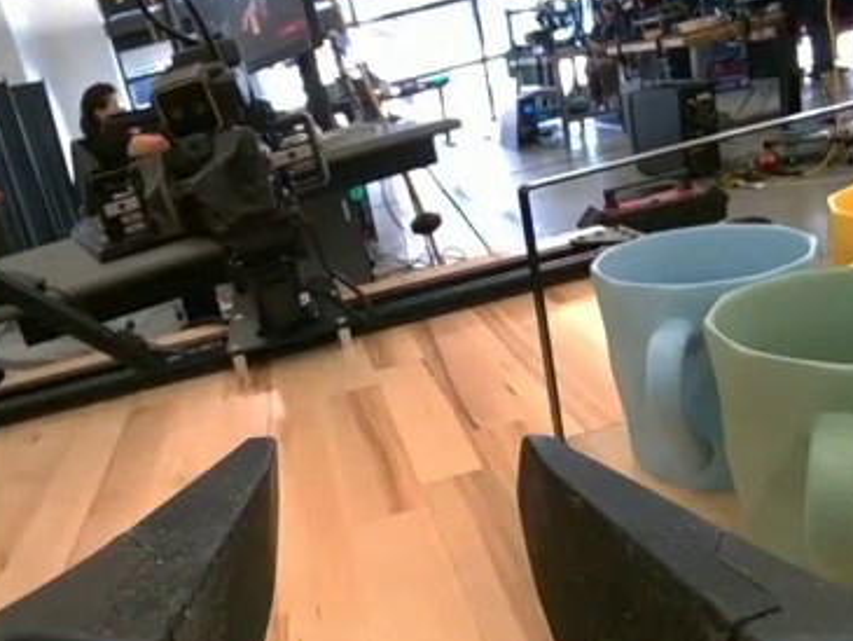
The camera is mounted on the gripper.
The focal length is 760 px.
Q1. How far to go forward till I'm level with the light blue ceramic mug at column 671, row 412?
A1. 15.5 cm

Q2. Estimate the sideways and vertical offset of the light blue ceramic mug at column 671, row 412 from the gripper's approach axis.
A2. right: 11.3 cm and down: 6.9 cm

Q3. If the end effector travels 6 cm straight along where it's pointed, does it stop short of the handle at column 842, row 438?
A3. yes

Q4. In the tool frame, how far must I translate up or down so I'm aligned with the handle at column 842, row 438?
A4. down: 4.2 cm

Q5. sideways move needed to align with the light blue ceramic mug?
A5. right: 11.3 cm

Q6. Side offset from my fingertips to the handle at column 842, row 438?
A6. right: 12.7 cm

